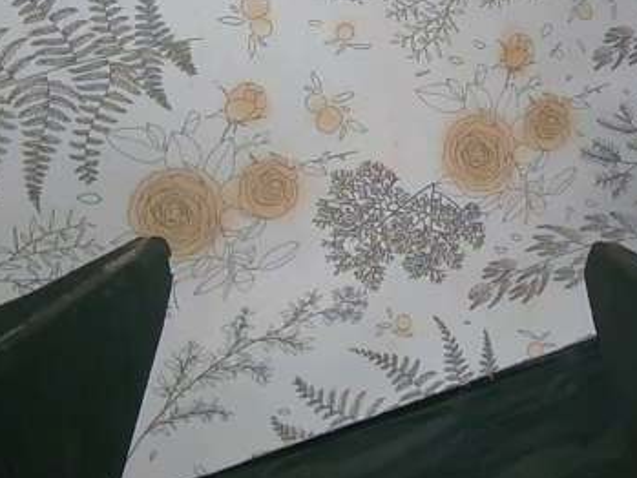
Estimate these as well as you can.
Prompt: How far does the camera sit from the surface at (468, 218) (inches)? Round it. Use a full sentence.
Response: The camera sees the surface at (468, 218) at a depth of 14 in.

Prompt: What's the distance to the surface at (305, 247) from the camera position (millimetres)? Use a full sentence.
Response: Relative to the camera, the surface at (305, 247) sits at a depth of 331 mm.

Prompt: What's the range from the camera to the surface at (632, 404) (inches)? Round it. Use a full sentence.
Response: The depth of the surface at (632, 404) is 5 in.

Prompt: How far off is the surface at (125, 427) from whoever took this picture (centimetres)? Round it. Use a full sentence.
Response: The surface at (125, 427) sits 13 cm from the camera.

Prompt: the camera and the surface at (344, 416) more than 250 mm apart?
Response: yes

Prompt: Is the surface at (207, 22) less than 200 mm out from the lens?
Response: no

